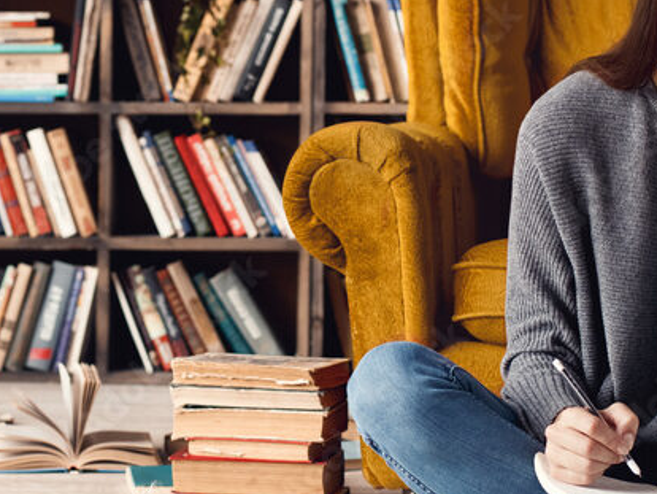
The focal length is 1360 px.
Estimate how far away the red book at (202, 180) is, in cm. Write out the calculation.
Edges: (180, 135), (225, 236)
Actual size ≈ 26.7 cm
Size in pixels = √((225 - 180)² + (236 - 135)²) = 111 px
Depth = focal length · actual size / size in pixels = 1360 · 26.7 / 111 = 327.1 cm
